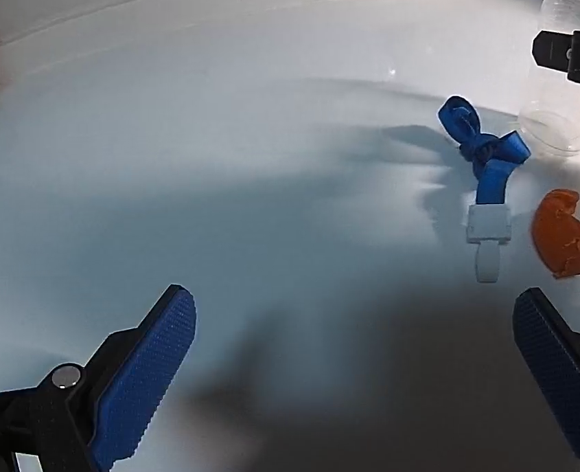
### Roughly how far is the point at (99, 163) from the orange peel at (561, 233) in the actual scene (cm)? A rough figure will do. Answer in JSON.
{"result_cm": 26}

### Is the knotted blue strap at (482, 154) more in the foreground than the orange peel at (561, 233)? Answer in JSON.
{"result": false}

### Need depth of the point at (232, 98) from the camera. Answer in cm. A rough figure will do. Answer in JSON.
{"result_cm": 27}

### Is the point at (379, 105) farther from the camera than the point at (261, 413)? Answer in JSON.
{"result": true}

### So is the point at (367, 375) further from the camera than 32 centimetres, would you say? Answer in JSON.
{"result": false}

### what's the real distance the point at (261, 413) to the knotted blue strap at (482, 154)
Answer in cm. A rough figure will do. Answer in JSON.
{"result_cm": 17}

